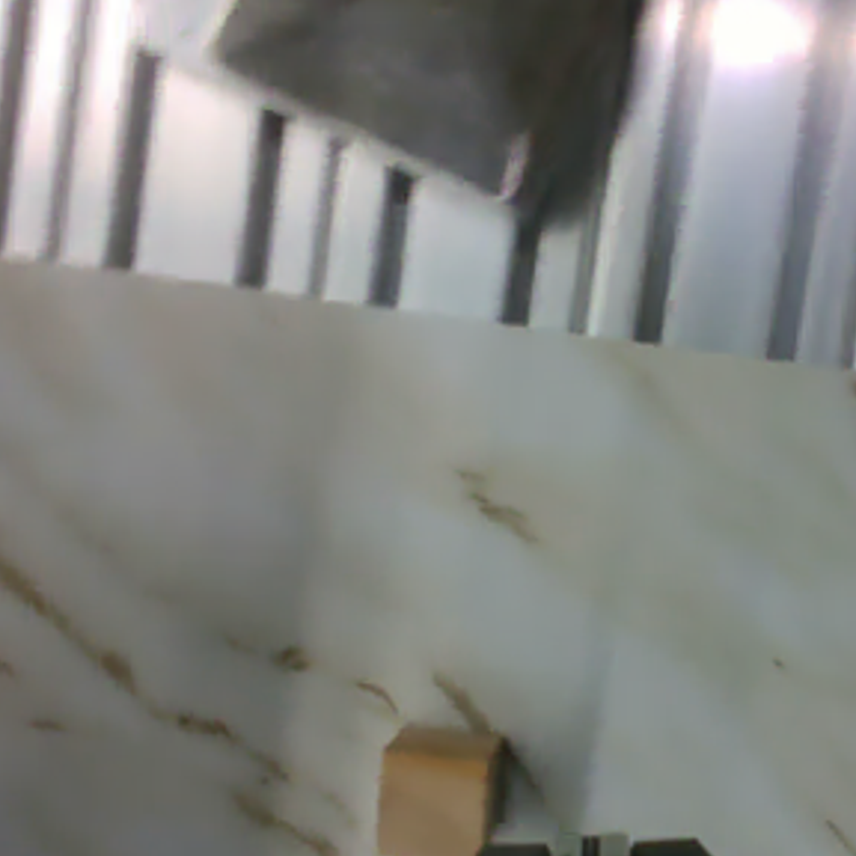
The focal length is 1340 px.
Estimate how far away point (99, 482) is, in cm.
40.5
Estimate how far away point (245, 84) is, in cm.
38.4
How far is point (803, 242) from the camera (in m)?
0.394
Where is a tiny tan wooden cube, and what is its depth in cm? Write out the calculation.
Position in the image: (438, 818)
Edges: (380, 789), (498, 802)
Span in the image = √((498 − 380)² + (802 − 789)²) = 119 px
Real span ≈ 3.3 cm
Depth = focal length × real span / span in the image = 1340 × 3.3 / 119 = 37.2 cm
